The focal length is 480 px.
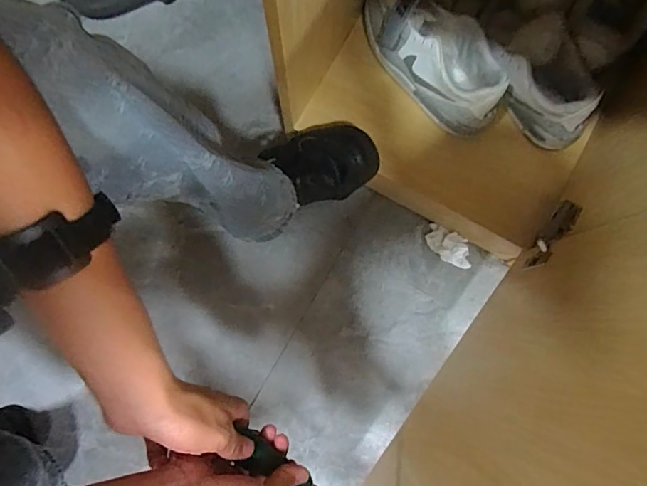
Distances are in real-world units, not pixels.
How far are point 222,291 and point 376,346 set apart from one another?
256mm

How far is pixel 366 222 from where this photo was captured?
778 millimetres

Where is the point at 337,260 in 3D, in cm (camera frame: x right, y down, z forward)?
(2.1, 2.7, 76.7)

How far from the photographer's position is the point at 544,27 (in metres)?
0.625

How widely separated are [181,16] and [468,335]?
2.310ft

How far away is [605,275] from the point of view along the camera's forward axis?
1.370 ft

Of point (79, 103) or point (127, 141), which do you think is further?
point (127, 141)

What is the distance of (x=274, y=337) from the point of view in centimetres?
74.8

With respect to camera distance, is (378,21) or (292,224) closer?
(378,21)

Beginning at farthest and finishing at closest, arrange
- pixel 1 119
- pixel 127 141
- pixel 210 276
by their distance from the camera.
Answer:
pixel 210 276
pixel 127 141
pixel 1 119

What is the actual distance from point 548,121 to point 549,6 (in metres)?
0.141

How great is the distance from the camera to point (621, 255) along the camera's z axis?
420 mm

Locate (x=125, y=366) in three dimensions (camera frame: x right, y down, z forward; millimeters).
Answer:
(-125, 78, 302)

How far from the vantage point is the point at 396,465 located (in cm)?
56.7

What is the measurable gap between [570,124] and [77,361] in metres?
0.616

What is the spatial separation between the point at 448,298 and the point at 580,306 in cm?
34.4

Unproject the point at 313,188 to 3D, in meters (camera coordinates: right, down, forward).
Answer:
(-0.014, -0.075, 0.662)

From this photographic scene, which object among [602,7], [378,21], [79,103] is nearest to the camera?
[79,103]

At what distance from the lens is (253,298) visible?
0.760 metres

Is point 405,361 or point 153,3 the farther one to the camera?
point 153,3

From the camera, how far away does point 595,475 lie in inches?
10.73

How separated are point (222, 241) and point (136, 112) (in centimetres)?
41.3

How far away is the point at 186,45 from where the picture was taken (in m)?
0.830
